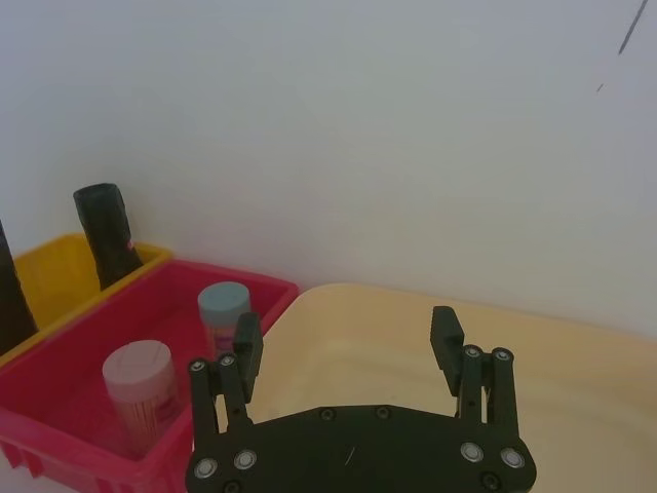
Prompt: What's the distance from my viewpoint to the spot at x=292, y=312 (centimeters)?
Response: Roughly 38.5 centimeters from the viewpoint.

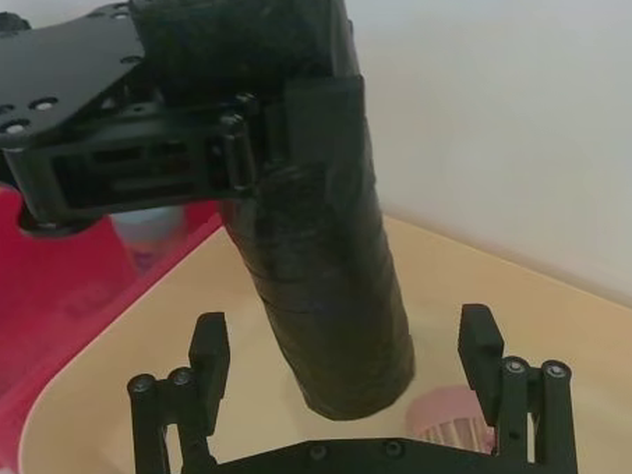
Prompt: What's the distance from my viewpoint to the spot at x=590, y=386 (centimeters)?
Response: Roughly 33.9 centimeters from the viewpoint.

